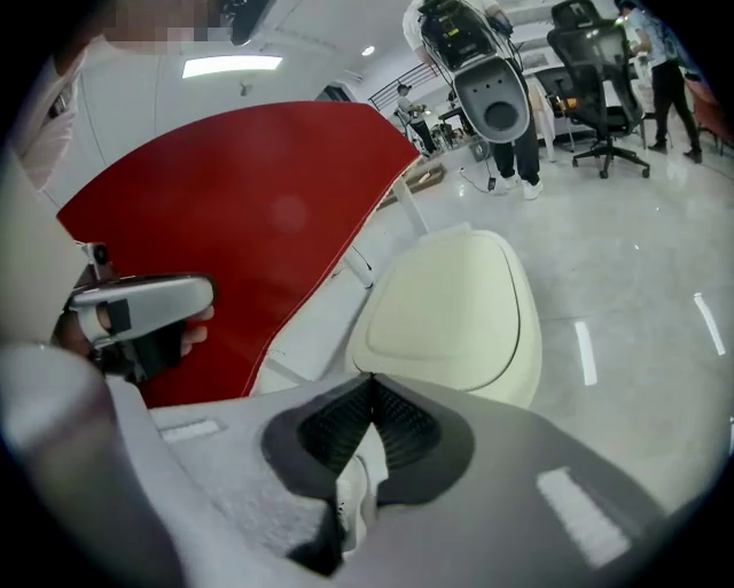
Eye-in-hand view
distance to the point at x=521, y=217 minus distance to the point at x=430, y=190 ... -55.9 inches.
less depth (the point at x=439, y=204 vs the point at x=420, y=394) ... The point at x=420, y=394.
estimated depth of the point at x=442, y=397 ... 2.6 inches.
